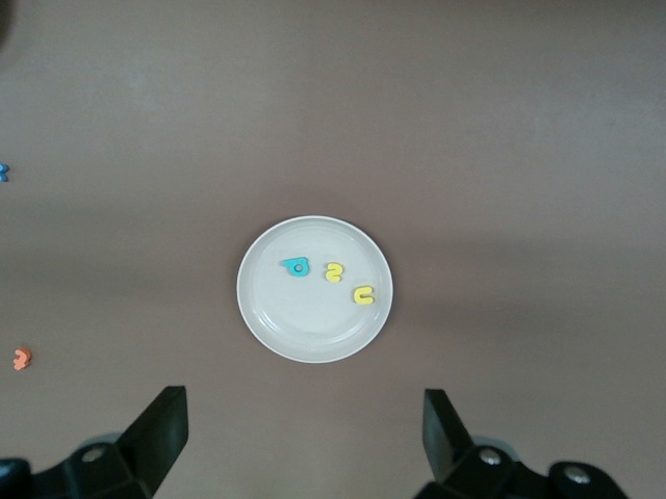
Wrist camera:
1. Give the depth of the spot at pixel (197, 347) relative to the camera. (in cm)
Approximately 56.3 centimetres
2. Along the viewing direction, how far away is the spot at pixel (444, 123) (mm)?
Approximately 486 millimetres
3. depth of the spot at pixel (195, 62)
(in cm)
Approximately 47.4 centimetres
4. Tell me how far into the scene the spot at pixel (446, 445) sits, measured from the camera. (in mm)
Approximately 117 millimetres
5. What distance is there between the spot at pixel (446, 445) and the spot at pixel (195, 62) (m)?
Approximately 0.495 metres
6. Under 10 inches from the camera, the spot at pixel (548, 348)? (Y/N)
N
